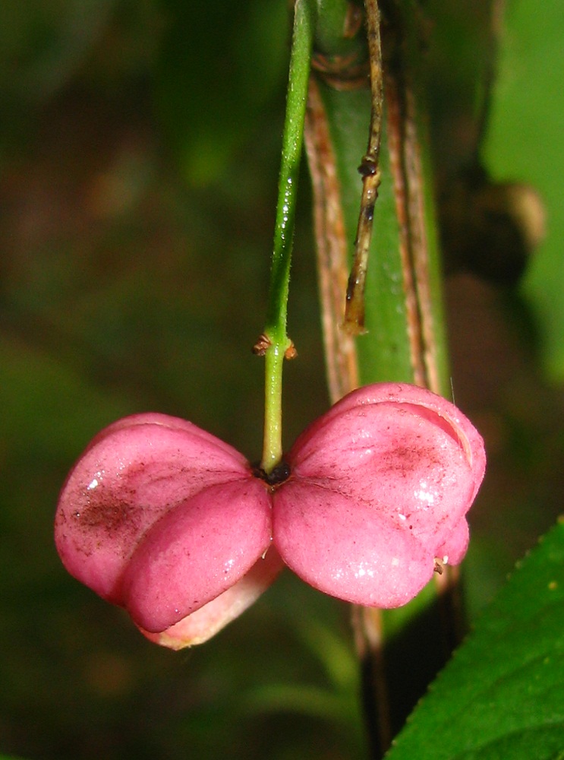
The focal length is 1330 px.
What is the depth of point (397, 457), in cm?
4.2
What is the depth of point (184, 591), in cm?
4.0
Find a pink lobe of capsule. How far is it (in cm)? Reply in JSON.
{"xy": [379, 494], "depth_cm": 4.1}
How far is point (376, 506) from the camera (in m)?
0.041
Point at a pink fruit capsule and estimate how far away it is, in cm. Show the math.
Location: (256, 524)
Opposite edges: (58, 545), (480, 475)
Size in pixels = sqrt((480 - 58)^2 + (545 - 475)^2) = 428 px
Real size ≈ 1.4 cm
Depth = focal length * real size / size in pixels = 1330 * 1.4 / 428 = 4.4 cm
